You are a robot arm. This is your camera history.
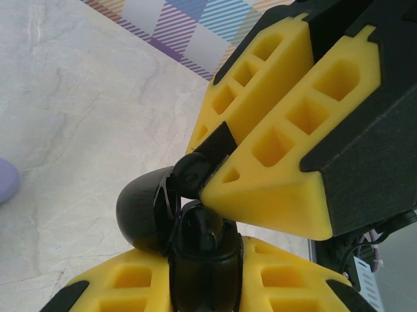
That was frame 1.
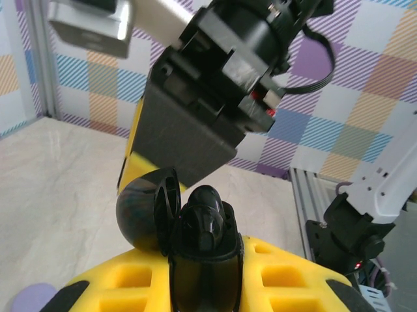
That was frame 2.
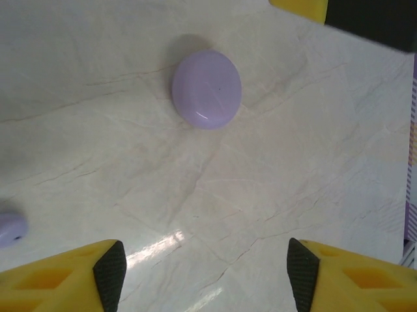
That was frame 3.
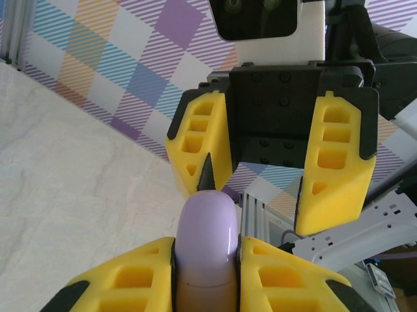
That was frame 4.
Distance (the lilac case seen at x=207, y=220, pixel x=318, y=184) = 5.0 centimetres
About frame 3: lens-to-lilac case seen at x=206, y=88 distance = 15.3 centimetres
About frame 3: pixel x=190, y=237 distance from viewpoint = 18.3 centimetres
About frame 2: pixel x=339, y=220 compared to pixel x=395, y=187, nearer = pixel x=395, y=187
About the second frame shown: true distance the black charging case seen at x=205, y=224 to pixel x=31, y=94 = 81.7 centimetres
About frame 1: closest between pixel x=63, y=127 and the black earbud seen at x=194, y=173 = the black earbud seen at x=194, y=173
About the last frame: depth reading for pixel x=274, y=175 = 73.7 centimetres
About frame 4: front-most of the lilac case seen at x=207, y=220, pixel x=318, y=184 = the lilac case seen at x=207, y=220
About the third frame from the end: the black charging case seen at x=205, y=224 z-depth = 6.9 centimetres
